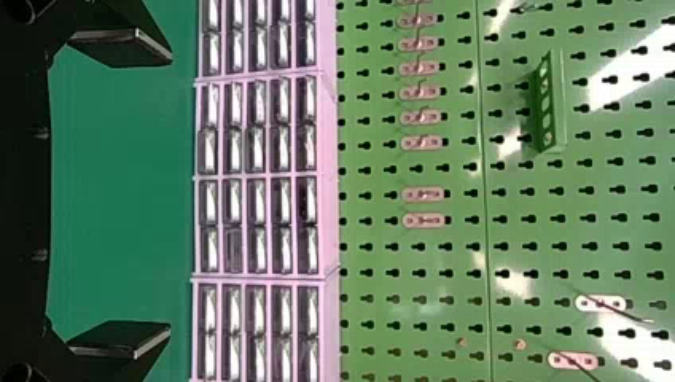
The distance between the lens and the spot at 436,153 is 660 mm.
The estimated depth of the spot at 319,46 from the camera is 560 mm.
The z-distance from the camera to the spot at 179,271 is 535 mm.
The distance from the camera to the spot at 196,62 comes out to 597 mm.
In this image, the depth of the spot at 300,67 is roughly 558 mm.
